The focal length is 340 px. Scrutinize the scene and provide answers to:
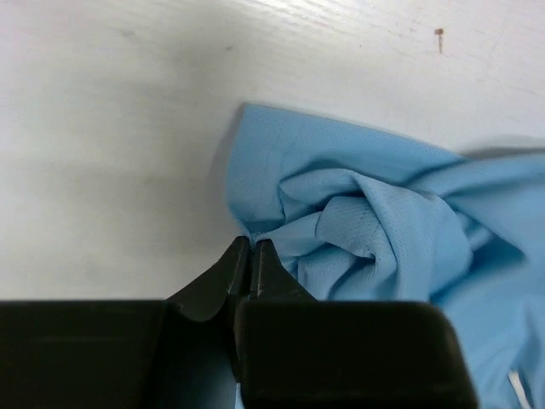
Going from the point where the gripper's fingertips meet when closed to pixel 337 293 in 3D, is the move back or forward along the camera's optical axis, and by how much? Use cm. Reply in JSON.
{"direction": "forward", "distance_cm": 2.6}

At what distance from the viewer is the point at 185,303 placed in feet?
0.25

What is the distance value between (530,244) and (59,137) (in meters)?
0.24

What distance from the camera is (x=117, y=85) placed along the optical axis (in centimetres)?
12.9

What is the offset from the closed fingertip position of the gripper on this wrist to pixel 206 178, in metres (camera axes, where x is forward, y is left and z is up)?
(0.005, 0.022, 0.030)

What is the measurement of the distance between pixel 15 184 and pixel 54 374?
0.14 meters

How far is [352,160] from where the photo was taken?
0.524ft

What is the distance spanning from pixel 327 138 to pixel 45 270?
0.500ft

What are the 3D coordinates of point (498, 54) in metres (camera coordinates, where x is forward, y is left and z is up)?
(0.145, -0.102, 0.068)

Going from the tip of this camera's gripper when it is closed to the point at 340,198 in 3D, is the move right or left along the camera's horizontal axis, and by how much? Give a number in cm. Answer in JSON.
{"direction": "right", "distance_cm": 4.1}

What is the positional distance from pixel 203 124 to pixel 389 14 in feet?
0.28

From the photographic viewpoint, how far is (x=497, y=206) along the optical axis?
0.17m

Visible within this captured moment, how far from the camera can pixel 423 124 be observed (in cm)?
15.7

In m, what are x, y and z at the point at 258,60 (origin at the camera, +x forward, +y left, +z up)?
(0.131, 0.003, 0.058)

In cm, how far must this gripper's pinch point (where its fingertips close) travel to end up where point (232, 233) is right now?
2.6

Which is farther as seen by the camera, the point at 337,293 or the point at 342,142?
the point at 337,293

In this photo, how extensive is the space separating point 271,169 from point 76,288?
120 millimetres

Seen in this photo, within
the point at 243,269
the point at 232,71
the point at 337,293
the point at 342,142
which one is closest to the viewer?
the point at 243,269

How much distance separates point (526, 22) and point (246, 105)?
12.4cm

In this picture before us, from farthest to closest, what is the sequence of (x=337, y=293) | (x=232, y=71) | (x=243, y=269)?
1. (x=337, y=293)
2. (x=232, y=71)
3. (x=243, y=269)

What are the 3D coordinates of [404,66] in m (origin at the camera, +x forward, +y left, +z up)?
(0.141, -0.059, 0.060)

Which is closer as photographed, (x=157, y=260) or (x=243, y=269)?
(x=243, y=269)

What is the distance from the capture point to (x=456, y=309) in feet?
0.68

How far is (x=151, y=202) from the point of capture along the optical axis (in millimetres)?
155

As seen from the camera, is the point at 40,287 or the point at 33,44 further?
the point at 40,287

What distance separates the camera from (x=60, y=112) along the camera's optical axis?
0.427 feet

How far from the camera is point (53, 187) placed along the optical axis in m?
0.14
